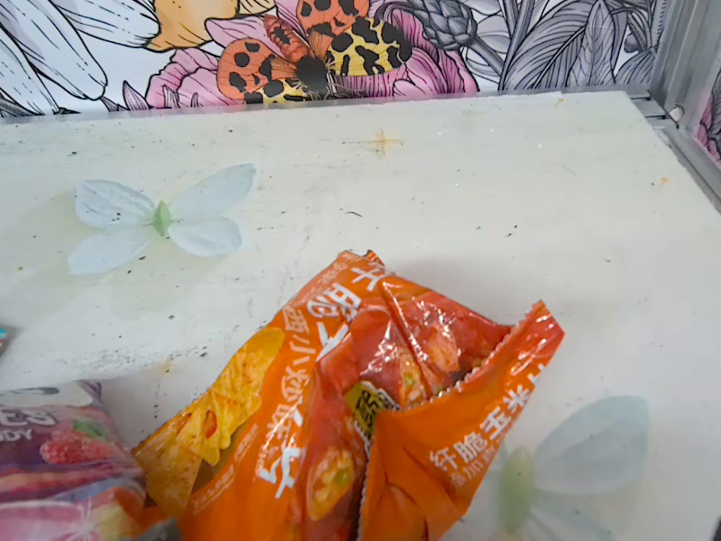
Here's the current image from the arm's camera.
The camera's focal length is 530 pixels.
The point at [501, 216] sits 30.9 cm from the camera.
Between the crumpled orange packet near [360, 428] and the point at [99, 169], the one lying at greater depth is the point at [99, 169].
From the viewpoint of this photo, the point at [514, 203] is 31.6 cm away.
